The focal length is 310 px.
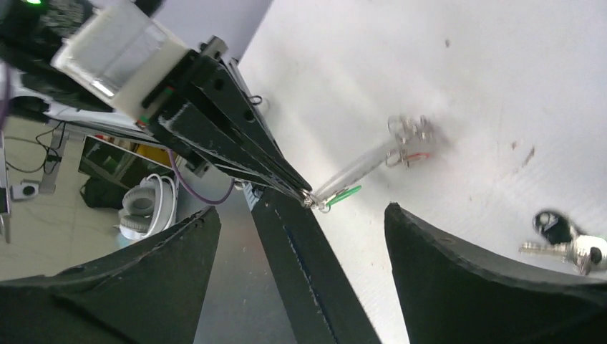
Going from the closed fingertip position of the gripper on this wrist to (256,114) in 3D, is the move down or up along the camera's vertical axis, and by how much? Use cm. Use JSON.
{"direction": "up", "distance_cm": 6.3}

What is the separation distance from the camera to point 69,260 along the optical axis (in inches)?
100.72

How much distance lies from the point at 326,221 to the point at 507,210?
22.3cm

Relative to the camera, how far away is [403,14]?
40.4cm

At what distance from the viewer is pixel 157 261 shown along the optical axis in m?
0.085

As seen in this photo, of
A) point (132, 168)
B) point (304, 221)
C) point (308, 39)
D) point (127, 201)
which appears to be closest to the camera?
point (304, 221)

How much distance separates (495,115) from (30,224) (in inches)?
132.82

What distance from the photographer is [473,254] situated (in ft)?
0.283

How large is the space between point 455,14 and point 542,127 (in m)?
0.166

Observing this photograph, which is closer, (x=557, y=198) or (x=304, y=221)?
(x=557, y=198)

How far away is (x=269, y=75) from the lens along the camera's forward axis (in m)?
0.629

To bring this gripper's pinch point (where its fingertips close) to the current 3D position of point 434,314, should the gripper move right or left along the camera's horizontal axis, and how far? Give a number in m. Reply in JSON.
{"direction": "right", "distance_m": 0.040}

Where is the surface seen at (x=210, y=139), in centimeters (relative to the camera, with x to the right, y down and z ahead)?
(-6.4, -2.4, 21.1)

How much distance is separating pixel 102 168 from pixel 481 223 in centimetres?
331.3

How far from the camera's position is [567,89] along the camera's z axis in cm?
25.6

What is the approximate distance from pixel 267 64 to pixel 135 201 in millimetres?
580

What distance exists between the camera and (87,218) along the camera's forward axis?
115.49 inches

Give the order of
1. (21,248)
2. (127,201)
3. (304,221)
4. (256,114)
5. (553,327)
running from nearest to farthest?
1. (553,327)
2. (256,114)
3. (304,221)
4. (127,201)
5. (21,248)

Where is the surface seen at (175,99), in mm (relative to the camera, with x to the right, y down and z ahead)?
(-80, -47, 192)

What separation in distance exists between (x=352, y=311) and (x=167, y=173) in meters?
0.694

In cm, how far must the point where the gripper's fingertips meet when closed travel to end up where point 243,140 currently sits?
9.8

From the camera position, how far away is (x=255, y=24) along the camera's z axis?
2.459ft

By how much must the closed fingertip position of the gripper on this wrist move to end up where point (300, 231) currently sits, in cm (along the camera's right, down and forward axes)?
(-0.4, 6.8, 32.2)

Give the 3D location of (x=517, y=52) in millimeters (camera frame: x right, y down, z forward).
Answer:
(203, -116, 291)

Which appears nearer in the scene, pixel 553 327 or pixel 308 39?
pixel 553 327

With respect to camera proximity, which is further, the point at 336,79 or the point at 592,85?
the point at 336,79

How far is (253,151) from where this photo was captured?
0.231m
